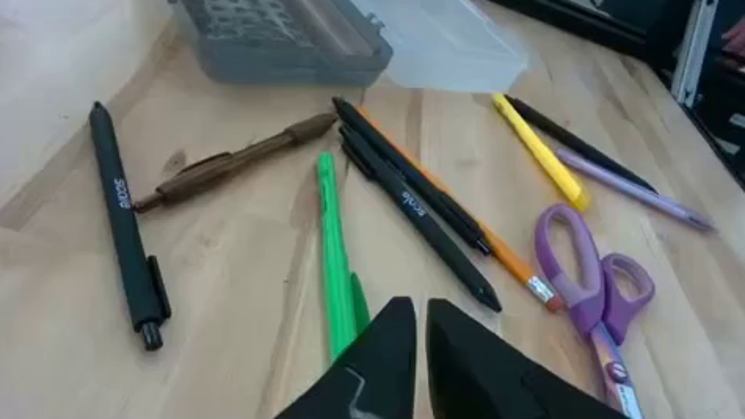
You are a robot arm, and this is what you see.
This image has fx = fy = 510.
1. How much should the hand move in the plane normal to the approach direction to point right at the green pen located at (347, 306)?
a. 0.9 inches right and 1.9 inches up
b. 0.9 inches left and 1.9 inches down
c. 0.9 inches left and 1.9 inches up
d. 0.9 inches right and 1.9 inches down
b
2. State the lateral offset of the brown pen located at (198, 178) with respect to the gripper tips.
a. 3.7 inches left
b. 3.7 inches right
a
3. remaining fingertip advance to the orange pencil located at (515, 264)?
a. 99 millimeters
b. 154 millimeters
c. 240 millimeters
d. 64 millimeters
b
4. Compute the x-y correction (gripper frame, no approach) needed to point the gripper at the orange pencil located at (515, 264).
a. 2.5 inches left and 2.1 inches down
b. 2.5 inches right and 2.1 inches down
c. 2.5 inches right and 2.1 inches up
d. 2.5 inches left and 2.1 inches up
b
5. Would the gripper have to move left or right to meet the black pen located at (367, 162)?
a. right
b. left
b
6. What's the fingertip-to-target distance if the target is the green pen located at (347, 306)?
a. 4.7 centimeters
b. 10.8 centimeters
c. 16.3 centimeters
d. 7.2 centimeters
b
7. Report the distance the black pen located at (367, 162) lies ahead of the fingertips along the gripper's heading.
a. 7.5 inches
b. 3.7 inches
a
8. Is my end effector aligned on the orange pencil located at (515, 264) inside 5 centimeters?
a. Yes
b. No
b
